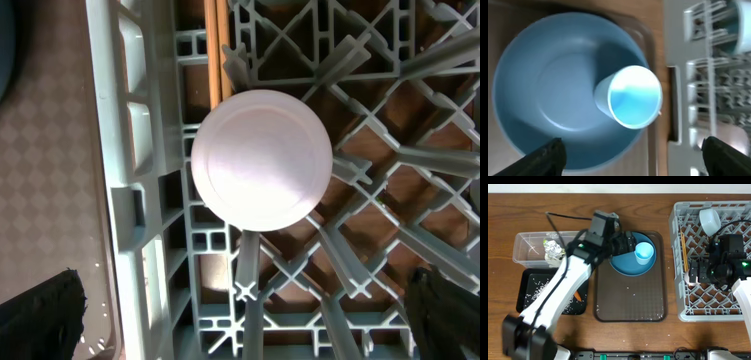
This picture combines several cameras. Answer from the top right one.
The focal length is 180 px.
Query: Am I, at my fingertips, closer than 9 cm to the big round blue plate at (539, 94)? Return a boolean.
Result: False
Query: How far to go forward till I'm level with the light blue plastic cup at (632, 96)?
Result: 16.2 cm
